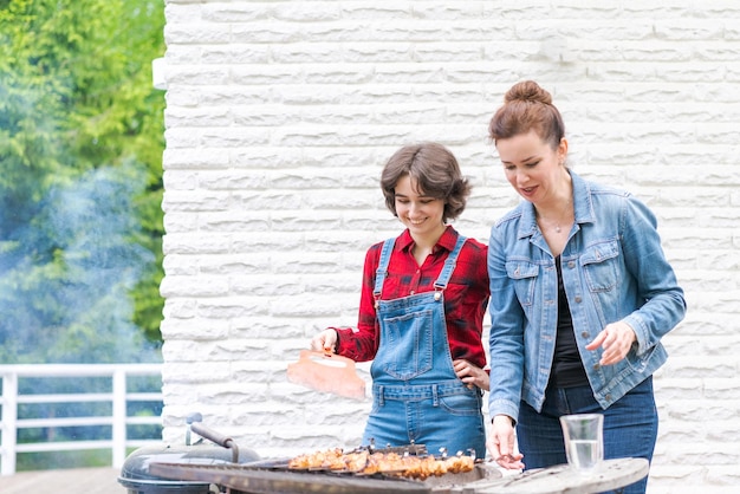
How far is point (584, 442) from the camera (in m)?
4.774
